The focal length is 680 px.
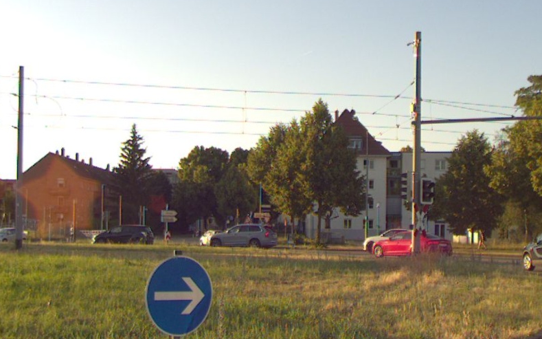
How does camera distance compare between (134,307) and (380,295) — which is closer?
(134,307)

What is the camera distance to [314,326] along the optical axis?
24.4 feet

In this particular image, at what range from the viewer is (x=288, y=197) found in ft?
193

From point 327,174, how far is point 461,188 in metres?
12.3

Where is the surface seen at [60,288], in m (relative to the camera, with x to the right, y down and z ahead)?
(-3.14, 1.69, 9.89)

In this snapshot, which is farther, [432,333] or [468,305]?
[468,305]

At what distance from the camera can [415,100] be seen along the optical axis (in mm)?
26641

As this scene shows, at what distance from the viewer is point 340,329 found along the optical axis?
24.0 ft

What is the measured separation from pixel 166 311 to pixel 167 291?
6.0 inches

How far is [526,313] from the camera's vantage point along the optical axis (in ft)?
30.4

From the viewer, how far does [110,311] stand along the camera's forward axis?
776 cm

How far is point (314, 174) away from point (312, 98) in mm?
7026

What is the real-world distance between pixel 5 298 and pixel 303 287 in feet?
17.4

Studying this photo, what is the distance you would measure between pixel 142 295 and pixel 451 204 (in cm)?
5867

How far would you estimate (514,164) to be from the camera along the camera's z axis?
1901 inches

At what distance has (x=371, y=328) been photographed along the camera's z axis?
7588mm

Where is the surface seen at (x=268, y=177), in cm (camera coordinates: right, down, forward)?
(-18, 67, 5952)

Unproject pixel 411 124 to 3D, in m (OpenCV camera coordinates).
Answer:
(5.43, -1.63, 26.53)

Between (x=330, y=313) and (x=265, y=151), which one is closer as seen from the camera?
(x=330, y=313)

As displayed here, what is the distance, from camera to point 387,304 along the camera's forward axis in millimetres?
9902

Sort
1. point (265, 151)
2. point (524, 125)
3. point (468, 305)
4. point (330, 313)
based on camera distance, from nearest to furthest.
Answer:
point (330, 313), point (468, 305), point (524, 125), point (265, 151)

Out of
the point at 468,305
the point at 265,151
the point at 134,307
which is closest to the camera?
the point at 134,307

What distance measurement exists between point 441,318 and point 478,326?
73 cm
